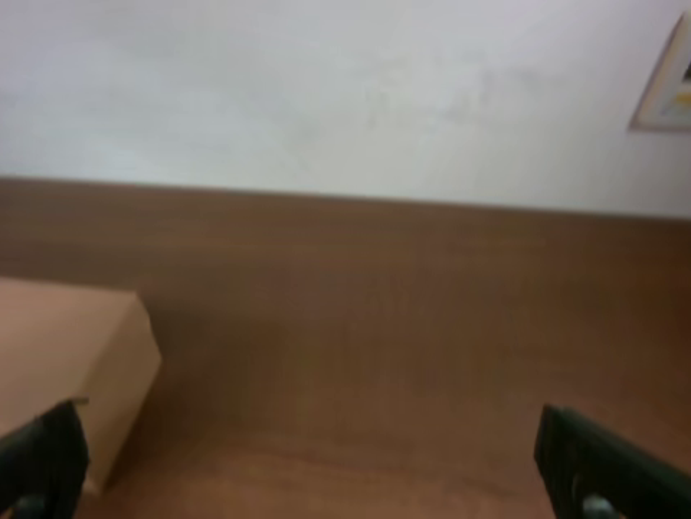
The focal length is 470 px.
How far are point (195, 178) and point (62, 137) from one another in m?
0.203

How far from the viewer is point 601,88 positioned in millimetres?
583

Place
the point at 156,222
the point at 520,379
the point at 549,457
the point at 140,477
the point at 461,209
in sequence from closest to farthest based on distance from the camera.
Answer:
the point at 549,457 → the point at 140,477 → the point at 520,379 → the point at 156,222 → the point at 461,209

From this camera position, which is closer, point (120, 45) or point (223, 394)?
point (223, 394)

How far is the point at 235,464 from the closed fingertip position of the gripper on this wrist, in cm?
34.1

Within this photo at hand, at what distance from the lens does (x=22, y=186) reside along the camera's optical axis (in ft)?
2.293

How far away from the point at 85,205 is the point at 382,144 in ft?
1.450

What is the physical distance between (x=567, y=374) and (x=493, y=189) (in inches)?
11.69

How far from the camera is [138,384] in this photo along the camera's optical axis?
419 mm

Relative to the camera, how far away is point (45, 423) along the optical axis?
7.8cm

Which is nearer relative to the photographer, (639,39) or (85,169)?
(639,39)

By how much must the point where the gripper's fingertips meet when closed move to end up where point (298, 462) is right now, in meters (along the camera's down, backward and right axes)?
(0.139, -0.303, -0.034)

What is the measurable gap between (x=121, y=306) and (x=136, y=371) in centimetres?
6.5

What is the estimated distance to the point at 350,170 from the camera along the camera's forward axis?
2.229 feet

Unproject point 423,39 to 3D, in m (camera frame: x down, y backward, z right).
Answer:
(-0.259, -0.555, 0.092)

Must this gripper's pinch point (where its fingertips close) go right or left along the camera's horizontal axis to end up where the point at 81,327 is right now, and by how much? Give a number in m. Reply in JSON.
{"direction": "left", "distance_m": 0.209}

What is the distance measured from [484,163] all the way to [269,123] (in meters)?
0.302

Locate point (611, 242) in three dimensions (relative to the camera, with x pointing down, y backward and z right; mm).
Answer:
(-22, -648, 356)

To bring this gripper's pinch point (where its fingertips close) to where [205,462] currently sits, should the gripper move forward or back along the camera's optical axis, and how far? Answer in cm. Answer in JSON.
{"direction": "forward", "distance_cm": 29.8}

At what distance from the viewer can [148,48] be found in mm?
575

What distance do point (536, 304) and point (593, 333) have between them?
64mm

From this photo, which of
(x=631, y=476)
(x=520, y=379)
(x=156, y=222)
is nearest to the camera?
(x=631, y=476)

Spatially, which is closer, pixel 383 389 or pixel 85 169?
pixel 383 389

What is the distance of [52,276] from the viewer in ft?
1.816

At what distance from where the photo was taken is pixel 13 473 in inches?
2.69

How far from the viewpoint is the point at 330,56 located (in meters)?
0.574

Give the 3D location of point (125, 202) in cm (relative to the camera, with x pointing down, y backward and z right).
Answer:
(-8.5, -67.6, -32.8)
